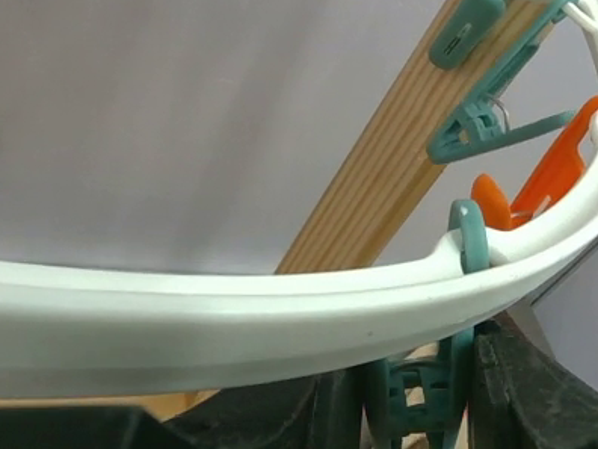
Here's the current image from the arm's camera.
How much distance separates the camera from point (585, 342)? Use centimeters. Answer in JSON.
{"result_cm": 78.3}
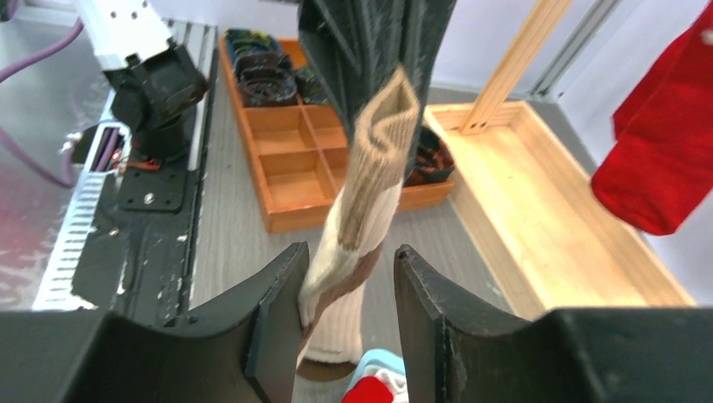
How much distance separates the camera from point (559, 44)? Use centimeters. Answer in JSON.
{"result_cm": 81.2}
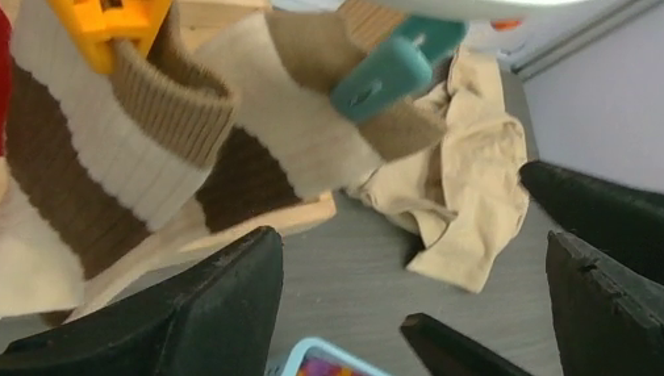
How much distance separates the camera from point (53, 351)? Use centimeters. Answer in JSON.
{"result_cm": 7.6}
